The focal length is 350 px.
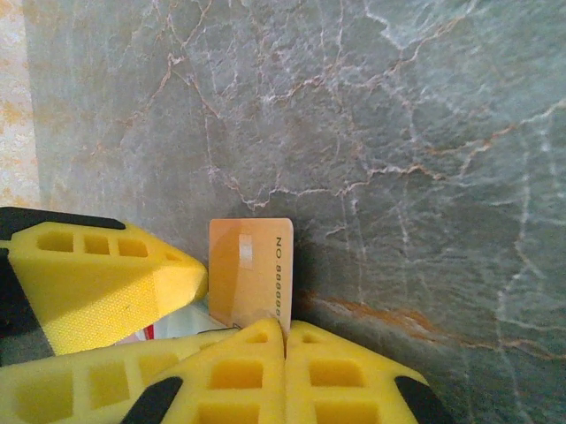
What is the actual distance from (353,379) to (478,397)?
0.023 metres

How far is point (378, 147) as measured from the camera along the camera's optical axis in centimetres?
7.3

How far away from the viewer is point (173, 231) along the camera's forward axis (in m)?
0.156

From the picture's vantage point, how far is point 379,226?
0.074 metres

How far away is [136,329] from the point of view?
128 millimetres

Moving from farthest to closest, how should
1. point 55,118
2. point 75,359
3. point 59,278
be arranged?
point 55,118, point 59,278, point 75,359

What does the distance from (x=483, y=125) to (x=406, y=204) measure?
20 millimetres

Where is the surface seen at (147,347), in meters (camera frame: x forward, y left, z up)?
(0.087, 0.035, -0.035)

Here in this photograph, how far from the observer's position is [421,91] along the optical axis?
0.064 meters

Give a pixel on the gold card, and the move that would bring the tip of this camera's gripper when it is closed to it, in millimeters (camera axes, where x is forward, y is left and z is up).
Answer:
(252, 266), offset (7, 10, 19)

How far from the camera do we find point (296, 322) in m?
0.089

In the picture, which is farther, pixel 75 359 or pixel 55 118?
pixel 55 118

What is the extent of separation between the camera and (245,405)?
0.058m

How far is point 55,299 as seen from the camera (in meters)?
0.107

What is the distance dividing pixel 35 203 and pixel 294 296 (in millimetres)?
603

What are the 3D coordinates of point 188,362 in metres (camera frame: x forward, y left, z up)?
(0.070, 0.020, -0.031)

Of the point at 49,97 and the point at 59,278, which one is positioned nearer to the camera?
the point at 59,278

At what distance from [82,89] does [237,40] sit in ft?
0.667
